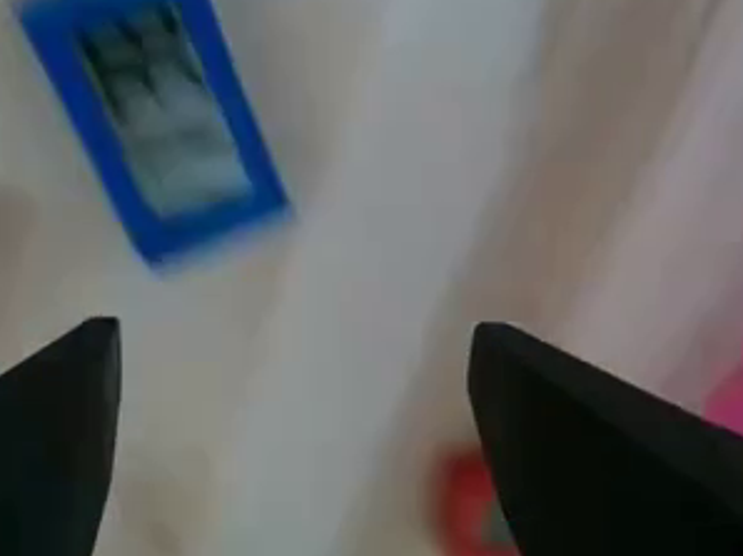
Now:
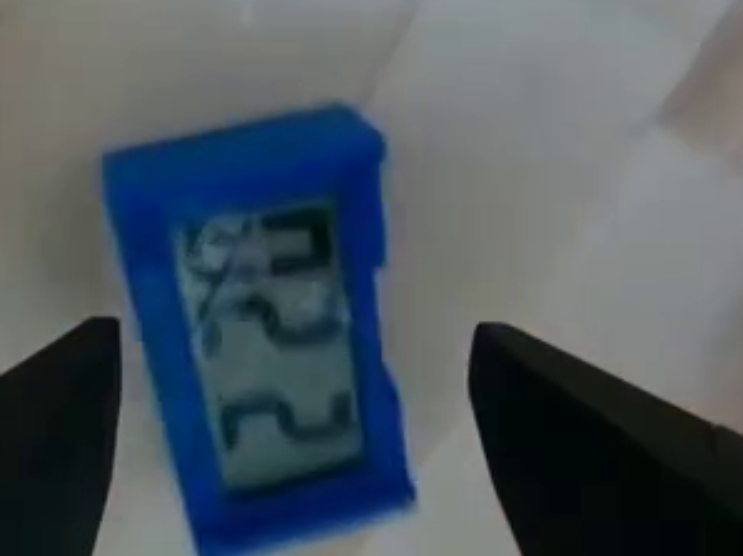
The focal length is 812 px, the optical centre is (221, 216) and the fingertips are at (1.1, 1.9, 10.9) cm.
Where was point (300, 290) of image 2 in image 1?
[170, 69]
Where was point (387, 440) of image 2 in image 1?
[267, 179]
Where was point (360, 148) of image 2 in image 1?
out of view
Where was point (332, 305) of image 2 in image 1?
[197, 80]
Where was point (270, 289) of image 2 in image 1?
[150, 70]
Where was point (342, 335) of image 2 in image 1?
[212, 102]
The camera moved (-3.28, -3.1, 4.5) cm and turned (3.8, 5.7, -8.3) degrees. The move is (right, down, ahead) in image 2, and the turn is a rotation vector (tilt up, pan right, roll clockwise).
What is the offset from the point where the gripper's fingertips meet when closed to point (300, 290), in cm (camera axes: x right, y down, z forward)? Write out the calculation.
Match in image 1: (170, 69)
Lens distortion: small
With the camera's turn undone = (170, 69) rotated by (-3.8, -5.7, 8.3) degrees = (107, 111)
Disparity in x = 107 − 300 = -193 px
Pixels from centre = 107 − 221 = -114 px
Depth = (focal length × move right − pixels from centre × move ahead) ÷ disparity = (812 × (-3.28) − (-114) × 4.5) ÷ (-193) = (-2663.36 − (-513)) ÷ (-193) = -2150.36 ÷ (-193) = 11.1 cm
Right of the camera = (x − centre x) × depth ÷ focal length = (300 − 221) × 11.1 ÷ 812 = 1.1 cm
Down from the camera = (y − centre y) × depth ÷ focal length = (290 − 216) × 11.1 ÷ 812 = 1.0 cm
From the fingertips = (right, down, depth) − fingertips = (1.1, 1.0, 11.1) − (1.1, 1.9, 10.9) = (0.0, -0.9, 0.2) cm
Between the fingers? yes
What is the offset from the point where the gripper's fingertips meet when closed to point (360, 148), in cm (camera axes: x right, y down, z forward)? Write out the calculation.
Match in image 1: out of view, so can't triangulate
Estimated depth ≈ 9.9 cm
Right of the camera = (x − centre x) × depth ÷ focal length = (360 − 221) × 9.9 ÷ 812 = 1.7 cm
Down from the camera = (y − centre y) × depth ÷ focal length = (148 − 216) × 9.9 ÷ 812 = -0.8 cm
From the fingertips = (right, down, depth) − fingertips = (1.7, -0.8, 9.9) − (1.1, 1.9, 10.9) = (0.6, -2.7, -1.0) cm
Between the fingers? no
